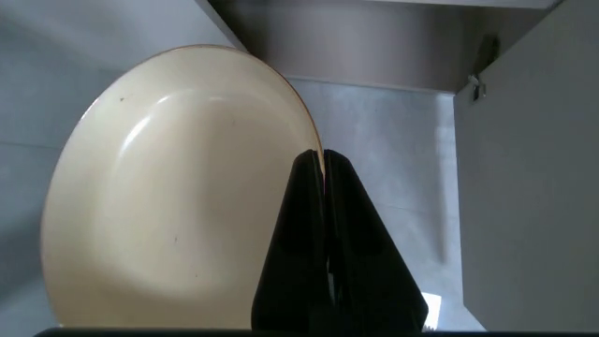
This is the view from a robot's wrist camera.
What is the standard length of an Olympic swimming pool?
50 metres
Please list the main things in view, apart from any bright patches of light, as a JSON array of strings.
["cream plate", "black gripper fingers", "grey surface", "grey panel with a metal fitting"]
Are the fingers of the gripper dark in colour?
Yes, the fingers of the gripper are black.
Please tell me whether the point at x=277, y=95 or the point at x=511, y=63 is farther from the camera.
the point at x=511, y=63
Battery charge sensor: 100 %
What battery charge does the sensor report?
The sensor reports a battery charge of 100 %.
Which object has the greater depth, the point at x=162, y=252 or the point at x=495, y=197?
the point at x=495, y=197
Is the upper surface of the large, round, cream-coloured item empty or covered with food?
The upper surface of the item is empty.
